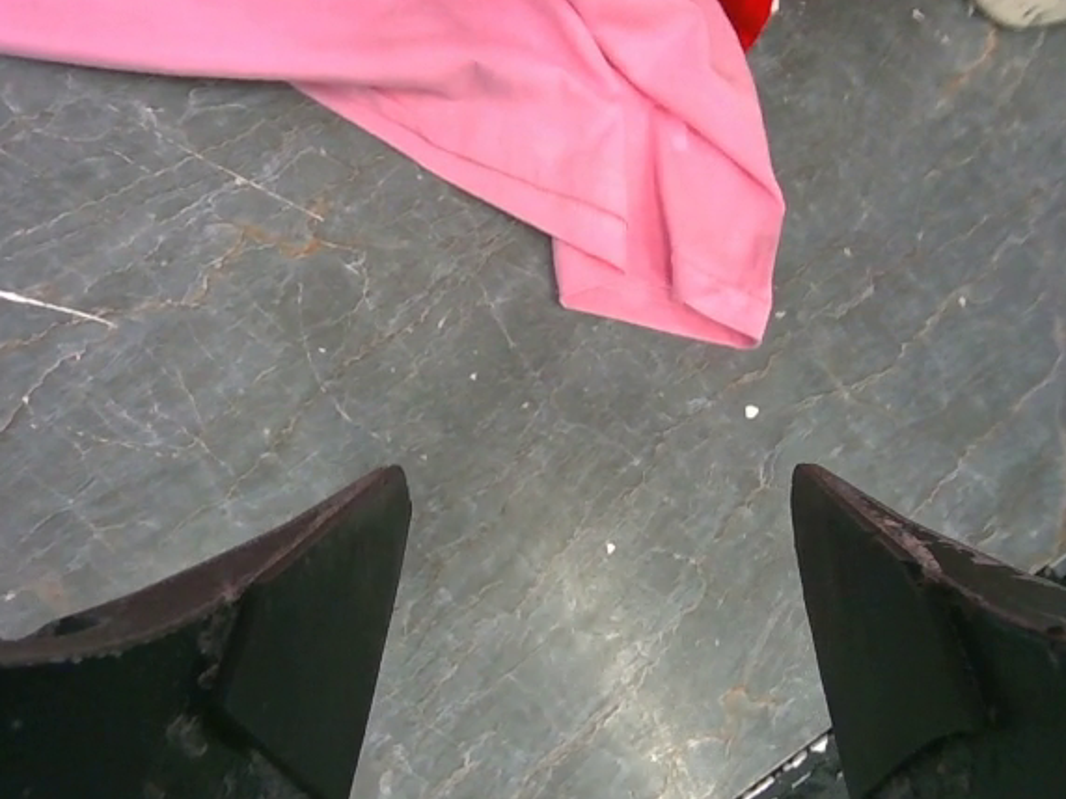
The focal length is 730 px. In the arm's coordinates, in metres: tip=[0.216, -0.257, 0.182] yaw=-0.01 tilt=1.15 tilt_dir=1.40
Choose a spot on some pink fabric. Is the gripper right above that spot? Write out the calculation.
Pink fabric: pixel (569, 82)
Going straight down, the gripper lands at: (466, 526)
Error right in the image: about 0.032 m
Error up in the image: about 0.189 m
Image right, in the arm's axes = (cos(yaw), sin(yaw)) = (cos(-0.01), sin(-0.01)) = (1.000, -0.010)
Image up, in the arm's axes = (-sin(yaw), cos(yaw)) = (0.010, 1.000)
Move = error right * image right + error up * image up = 0.032 * (1.000, -0.010) + 0.189 * (0.010, 1.000) = (0.034, 0.189) m
New position = tip + move = (0.216, -0.257) + (0.034, 0.189) = (0.250, -0.068) m
Distance to move = sqrt(0.034^2 + 0.189^2) = 0.192 m
Lined up (within 0.02 m)? 0.192 >= 0.02, so no
